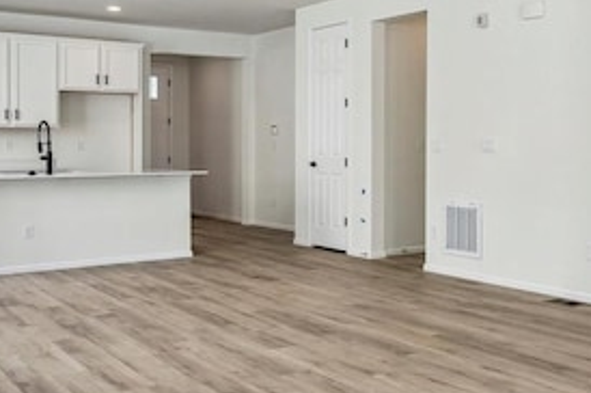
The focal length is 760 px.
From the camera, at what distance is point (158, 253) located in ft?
26.3

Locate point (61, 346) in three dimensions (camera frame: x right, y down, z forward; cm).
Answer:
(-132, 86, 474)

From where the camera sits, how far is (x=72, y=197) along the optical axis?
7.58 m

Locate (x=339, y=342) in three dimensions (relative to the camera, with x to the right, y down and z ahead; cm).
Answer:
(28, 86, 461)

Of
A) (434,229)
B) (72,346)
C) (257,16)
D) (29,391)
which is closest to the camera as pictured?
(29,391)

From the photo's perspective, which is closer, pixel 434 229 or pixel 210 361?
pixel 210 361

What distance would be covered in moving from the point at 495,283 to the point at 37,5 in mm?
6030

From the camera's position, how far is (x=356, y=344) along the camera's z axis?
4544mm

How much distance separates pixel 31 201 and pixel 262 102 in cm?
414

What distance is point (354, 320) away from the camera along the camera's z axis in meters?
5.14

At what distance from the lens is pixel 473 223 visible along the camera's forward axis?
6469mm

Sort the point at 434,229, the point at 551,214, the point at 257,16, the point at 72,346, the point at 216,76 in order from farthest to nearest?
the point at 216,76, the point at 257,16, the point at 434,229, the point at 551,214, the point at 72,346

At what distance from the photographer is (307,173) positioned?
876cm

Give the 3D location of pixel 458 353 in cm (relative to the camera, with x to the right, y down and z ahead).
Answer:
(92, 88, 427)

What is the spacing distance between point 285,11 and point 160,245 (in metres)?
3.07

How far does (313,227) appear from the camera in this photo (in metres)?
8.73

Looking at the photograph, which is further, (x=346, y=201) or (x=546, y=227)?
(x=346, y=201)

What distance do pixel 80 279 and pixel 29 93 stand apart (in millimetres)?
3135

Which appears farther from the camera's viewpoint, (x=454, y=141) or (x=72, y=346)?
(x=454, y=141)

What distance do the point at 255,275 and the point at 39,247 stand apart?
2038 millimetres

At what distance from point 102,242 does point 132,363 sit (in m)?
3.58

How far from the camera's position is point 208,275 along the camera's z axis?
278 inches

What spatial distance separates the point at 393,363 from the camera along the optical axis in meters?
4.12
